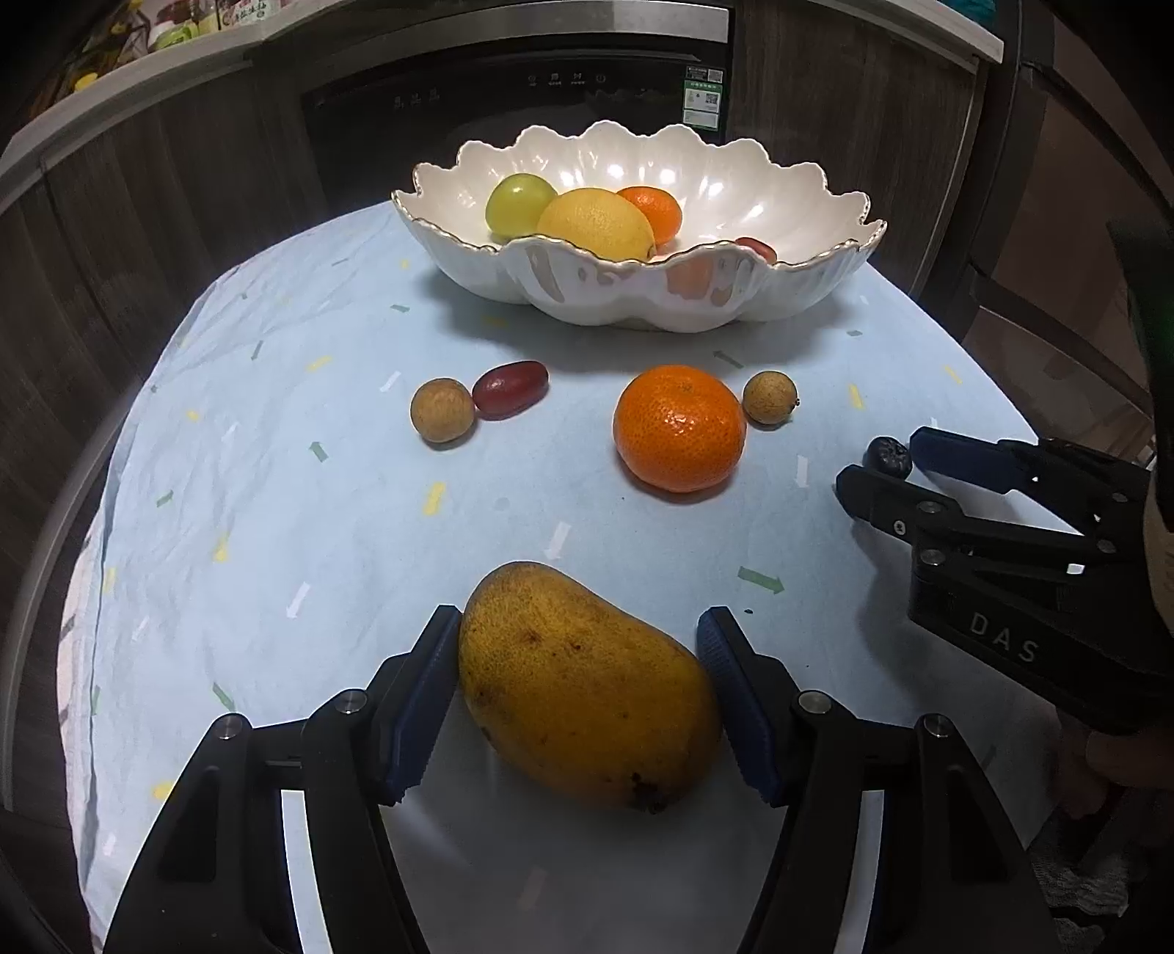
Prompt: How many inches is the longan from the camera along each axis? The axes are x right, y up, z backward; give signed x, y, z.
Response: (2.9, 1.6, -6.5)

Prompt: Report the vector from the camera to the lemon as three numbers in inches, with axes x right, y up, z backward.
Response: (0.3, 5.1, -7.4)

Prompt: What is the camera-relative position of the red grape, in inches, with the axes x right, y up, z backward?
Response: (-1.1, 1.7, -6.9)

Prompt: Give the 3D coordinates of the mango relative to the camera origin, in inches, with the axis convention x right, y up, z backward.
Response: (0.0, -1.6, -3.5)

